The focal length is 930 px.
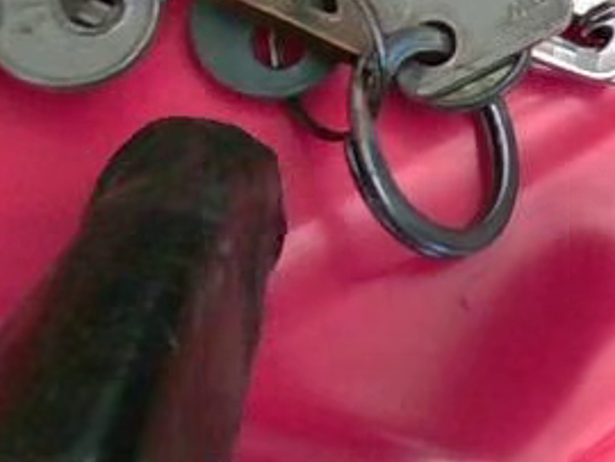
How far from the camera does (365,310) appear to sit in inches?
4.34

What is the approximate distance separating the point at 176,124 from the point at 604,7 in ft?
0.202

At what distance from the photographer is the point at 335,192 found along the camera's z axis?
11.2cm

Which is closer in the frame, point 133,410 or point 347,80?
point 133,410

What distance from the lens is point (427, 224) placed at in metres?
0.109

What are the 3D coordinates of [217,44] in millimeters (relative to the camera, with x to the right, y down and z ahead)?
(-11, -22, 109)

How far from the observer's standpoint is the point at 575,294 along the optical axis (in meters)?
0.116

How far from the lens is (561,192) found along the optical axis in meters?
0.118

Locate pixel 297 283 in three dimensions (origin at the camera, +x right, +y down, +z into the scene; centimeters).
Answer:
(-0.1, 0.6, 10.9)

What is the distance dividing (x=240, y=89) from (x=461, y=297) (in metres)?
0.037

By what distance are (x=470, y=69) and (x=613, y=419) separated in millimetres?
48

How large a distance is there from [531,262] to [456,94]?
0.078 feet

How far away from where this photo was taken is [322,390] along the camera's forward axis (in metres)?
0.108

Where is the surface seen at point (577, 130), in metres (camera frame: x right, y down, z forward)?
(0.036, -0.013, 0.120)

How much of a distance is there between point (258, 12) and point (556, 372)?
0.057 metres

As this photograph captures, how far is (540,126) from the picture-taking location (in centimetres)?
11.8

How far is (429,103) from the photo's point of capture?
110 millimetres

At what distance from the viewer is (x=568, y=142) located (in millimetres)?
119

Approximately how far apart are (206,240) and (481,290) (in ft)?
0.158

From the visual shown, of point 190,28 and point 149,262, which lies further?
point 190,28

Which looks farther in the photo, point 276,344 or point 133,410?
point 276,344
